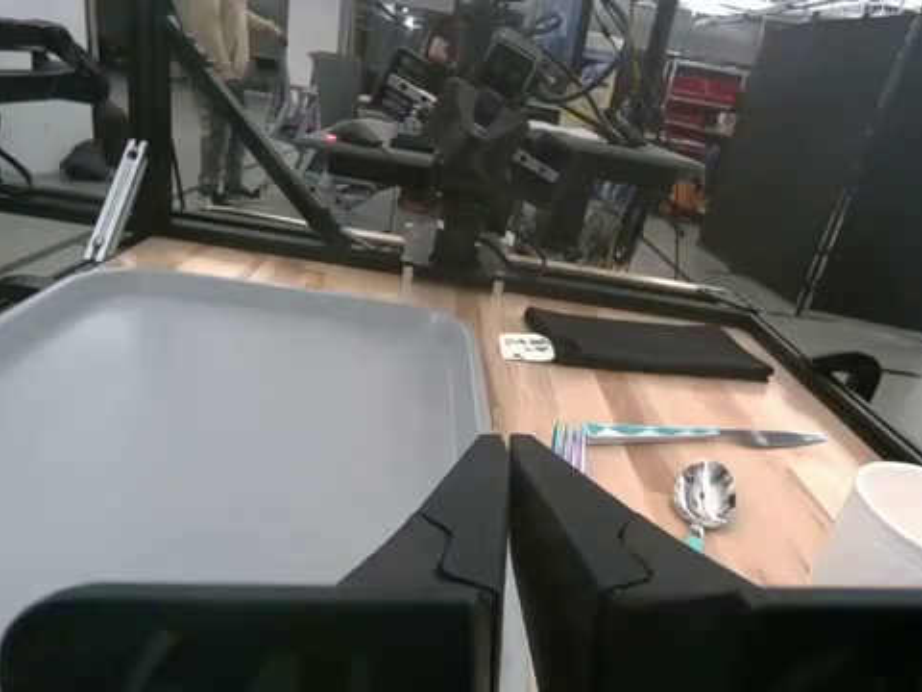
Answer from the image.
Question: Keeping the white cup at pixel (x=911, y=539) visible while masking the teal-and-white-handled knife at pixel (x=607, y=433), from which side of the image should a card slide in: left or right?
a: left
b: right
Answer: a: left

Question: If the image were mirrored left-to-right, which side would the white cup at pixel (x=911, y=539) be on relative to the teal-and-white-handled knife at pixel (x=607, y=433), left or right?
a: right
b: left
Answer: b: left

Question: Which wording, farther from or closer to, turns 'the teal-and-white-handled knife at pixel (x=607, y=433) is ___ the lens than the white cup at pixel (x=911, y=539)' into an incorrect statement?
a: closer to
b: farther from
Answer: a: closer to

